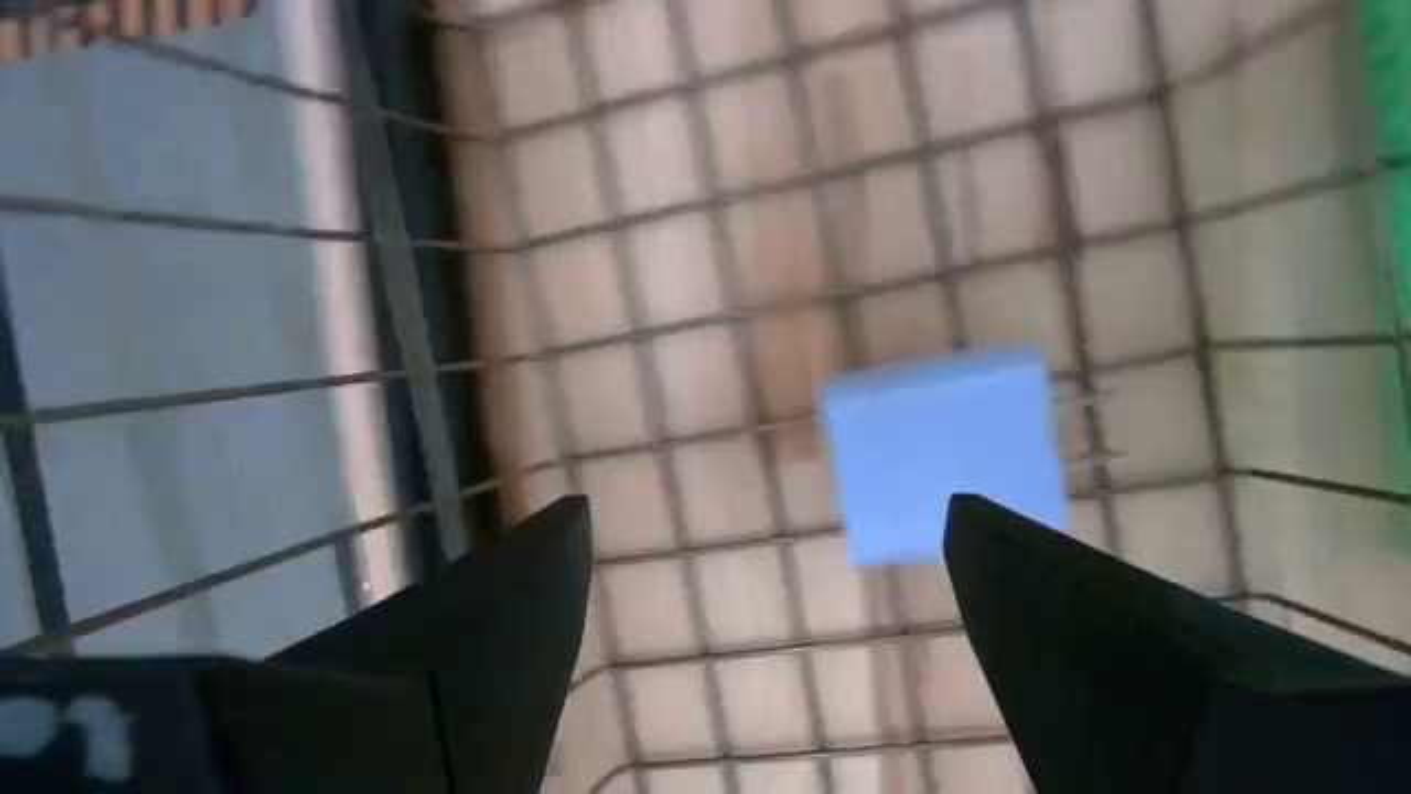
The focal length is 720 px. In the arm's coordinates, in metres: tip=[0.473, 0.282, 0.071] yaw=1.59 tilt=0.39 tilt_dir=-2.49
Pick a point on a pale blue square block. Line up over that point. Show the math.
Pale blue square block: pixel (938, 451)
Where the gripper would land: (819, 472)
Error right in the image ≈ 0.026 m
Error up in the image ≈ 0.007 m
Image right, in the arm's axes = (cos(yaw), sin(yaw)) = (cos(1.59), sin(1.59)) = (-0.019, 1.000)
Image up, in the arm's axes = (-sin(yaw), cos(yaw)) = (-1.000, -0.019)
Move = error right · image right + error up · image up = 0.026 · (-0.019, 1.000) + 0.007 · (-1.000, -0.019) = (-0.007, 0.026) m
New position = tip + move = (0.473, 0.282) + (-0.007, 0.026) = (0.466, 0.308) m
Length of the move = √((-0.007)² + 0.026²) = 0.027 m
Lined up already (within 0.02 m)? 0.027 ≥ 0.02, so no
